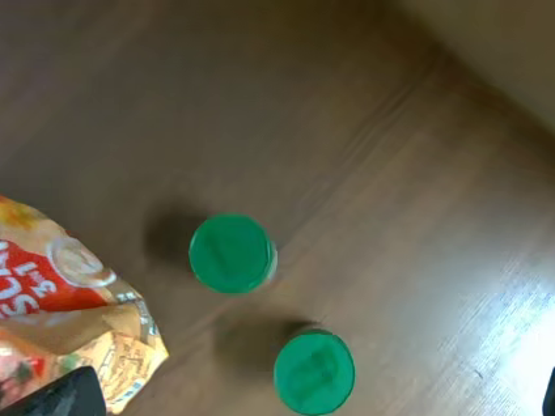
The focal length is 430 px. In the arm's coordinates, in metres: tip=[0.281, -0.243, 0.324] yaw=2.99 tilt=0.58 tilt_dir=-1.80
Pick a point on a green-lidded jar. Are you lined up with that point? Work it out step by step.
Green-lidded jar: pixel (232, 246)
Going straight down, the gripper lands at: (314, 318)
Offset right in the picture ≈ -0.069 m
Offset up in the picture ≈ 0.061 m
Picture right, in the arm's axes = (cos(yaw), sin(yaw)) = (cos(2.99), sin(2.99)) = (-0.989, 0.151)
Picture up, in the arm's axes = (-sin(yaw), cos(yaw)) = (-0.151, -0.989)
Move = offset right × picture right + offset up × picture up = -0.069 × (-0.989, 0.151) + 0.061 × (-0.151, -0.989) = (0.059, -0.071) m
Goal = tip + move = (0.281, -0.243) + (0.059, -0.071) = (0.340, -0.314) m
Distance to move = √(0.059² + (-0.071)²) = 0.092 m
Lined up (within 0.02 m)? 0.092 ≥ 0.02, so no
